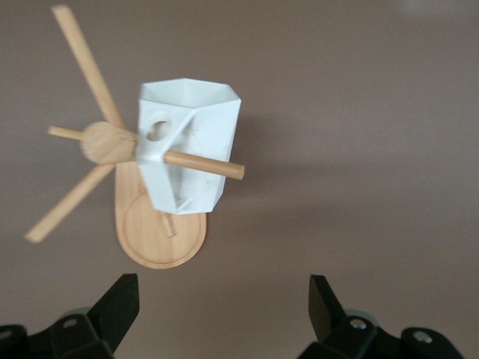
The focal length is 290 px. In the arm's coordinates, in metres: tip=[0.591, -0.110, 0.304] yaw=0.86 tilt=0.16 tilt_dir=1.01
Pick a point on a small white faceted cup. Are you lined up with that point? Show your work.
Small white faceted cup: at (187, 146)
Going straight down, the gripper lands at: (204, 209)
Error right in the picture ≈ -0.019 m
Error up in the picture ≈ 0.087 m
Picture right, in the arm's axes = (cos(yaw), sin(yaw)) = (cos(0.86), sin(0.86)) = (0.652, 0.758)
Picture up, in the arm's axes = (-sin(yaw), cos(yaw)) = (-0.758, 0.652)
Move = error right × picture right + error up × picture up = -0.019 × (0.652, 0.758) + 0.087 × (-0.758, 0.652) = (-0.078, 0.042) m
New position = tip + move = (0.591, -0.110) + (-0.078, 0.042) = (0.513, -0.068) m
Length of the move = √((-0.078)² + 0.042²) = 0.089 m
Lined up (within 0.02 m)? 0.089 ≥ 0.02, so no
